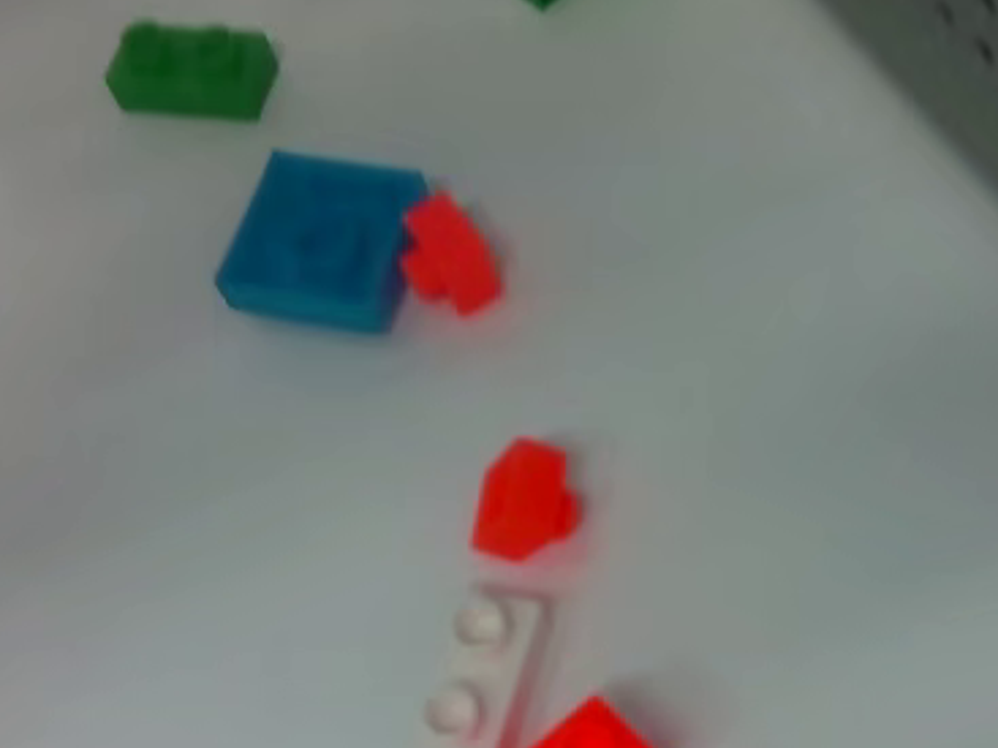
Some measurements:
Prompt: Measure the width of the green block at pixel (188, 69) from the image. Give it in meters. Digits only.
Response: 0.018

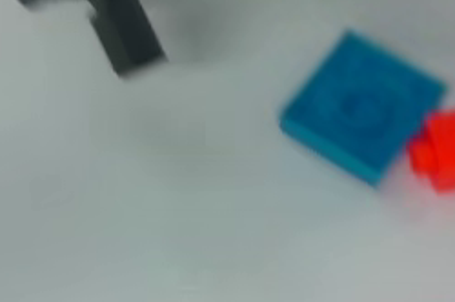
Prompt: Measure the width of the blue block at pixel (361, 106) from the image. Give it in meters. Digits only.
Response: 0.030

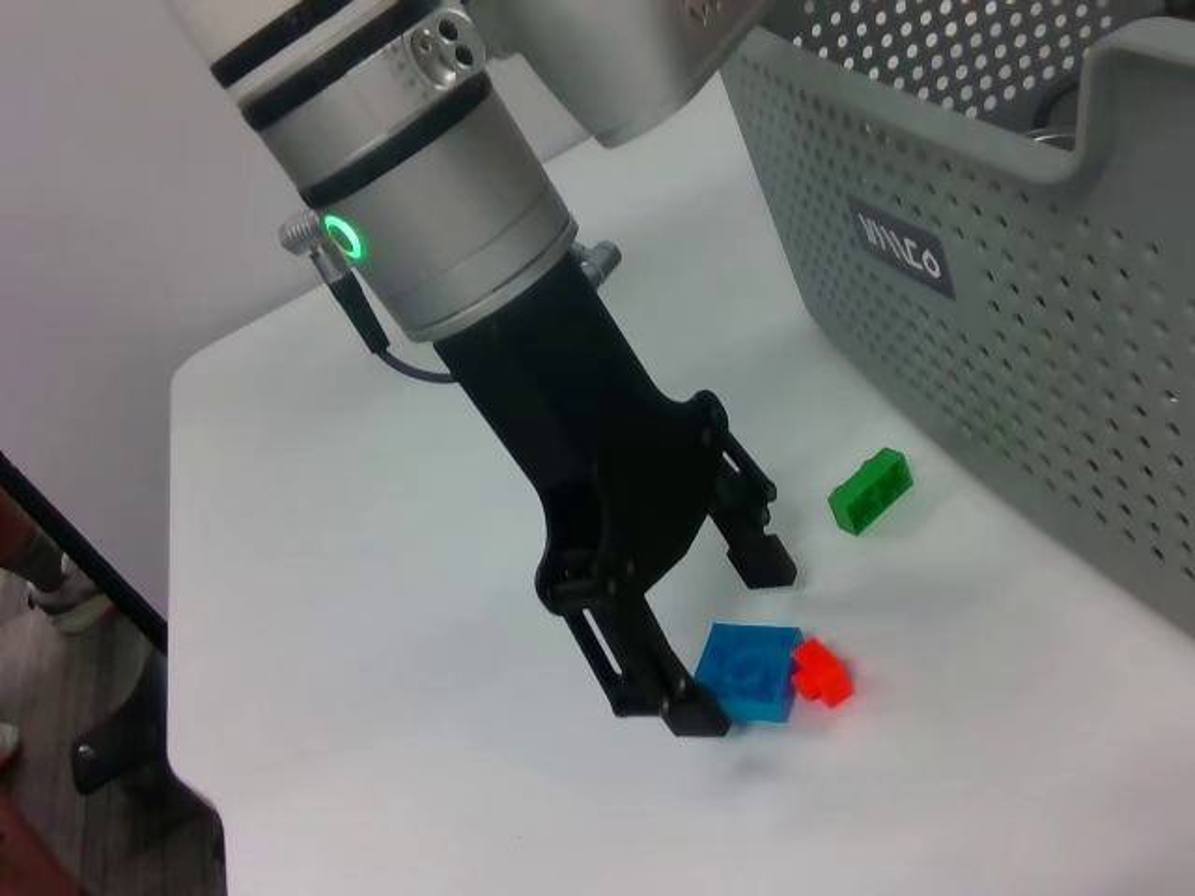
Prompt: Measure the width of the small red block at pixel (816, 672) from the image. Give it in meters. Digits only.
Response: 0.022

